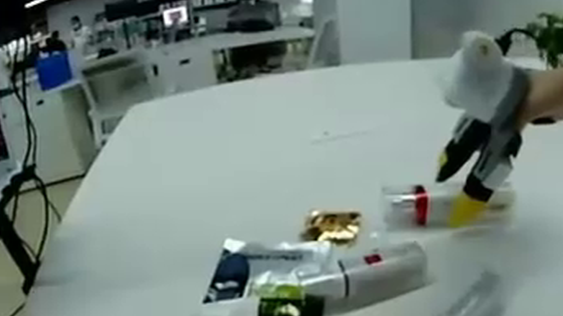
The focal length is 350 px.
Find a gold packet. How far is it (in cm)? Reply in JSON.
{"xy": [336, 228], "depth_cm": 40.4}
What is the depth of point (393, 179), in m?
0.496
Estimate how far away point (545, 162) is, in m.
0.506
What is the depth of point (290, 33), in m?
2.536
